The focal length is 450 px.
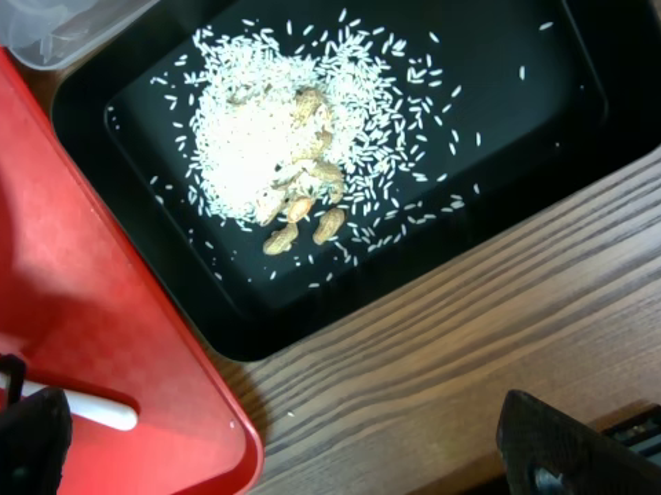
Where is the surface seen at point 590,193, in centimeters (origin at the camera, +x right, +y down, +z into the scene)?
(15.0, -3.2, 27.5)

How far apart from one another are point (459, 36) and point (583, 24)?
0.062m

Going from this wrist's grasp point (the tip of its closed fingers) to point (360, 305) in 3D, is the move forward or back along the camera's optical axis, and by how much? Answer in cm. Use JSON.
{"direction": "forward", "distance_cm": 16.6}

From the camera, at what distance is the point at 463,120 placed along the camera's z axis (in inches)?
10.25

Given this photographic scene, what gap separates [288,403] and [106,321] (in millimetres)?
140

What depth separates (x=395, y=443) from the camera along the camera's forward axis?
328 millimetres

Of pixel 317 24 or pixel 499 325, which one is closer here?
pixel 317 24

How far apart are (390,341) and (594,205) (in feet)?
0.480

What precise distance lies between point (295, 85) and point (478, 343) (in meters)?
0.200

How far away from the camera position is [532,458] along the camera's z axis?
8.7cm

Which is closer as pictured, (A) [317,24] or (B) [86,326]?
(A) [317,24]

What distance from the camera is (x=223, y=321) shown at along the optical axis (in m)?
0.279

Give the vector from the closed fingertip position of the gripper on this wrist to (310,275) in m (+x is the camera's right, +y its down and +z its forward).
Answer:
(-0.003, -0.017, 0.193)

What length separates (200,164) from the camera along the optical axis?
0.263 metres

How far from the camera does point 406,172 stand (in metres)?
0.268

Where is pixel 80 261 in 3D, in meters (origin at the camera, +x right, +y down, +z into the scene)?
(-0.167, 0.010, 0.282)

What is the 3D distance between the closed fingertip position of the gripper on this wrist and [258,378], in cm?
22.8

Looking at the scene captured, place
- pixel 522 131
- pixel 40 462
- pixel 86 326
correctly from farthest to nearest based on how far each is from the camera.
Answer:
pixel 86 326 → pixel 522 131 → pixel 40 462

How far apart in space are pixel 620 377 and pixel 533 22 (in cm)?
23.1

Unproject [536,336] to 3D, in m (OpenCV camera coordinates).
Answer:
(0.132, 0.057, 0.304)

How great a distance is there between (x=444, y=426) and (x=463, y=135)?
200 mm

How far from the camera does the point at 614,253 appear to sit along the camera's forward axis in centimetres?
28.7

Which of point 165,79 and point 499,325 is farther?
point 499,325

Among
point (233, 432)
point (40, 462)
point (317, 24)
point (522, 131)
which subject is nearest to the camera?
point (40, 462)

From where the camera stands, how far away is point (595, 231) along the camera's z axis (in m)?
0.282

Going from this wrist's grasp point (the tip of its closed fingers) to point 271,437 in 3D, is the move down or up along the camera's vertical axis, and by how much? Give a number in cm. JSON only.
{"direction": "down", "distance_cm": 10.6}

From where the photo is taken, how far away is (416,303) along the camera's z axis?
295 millimetres
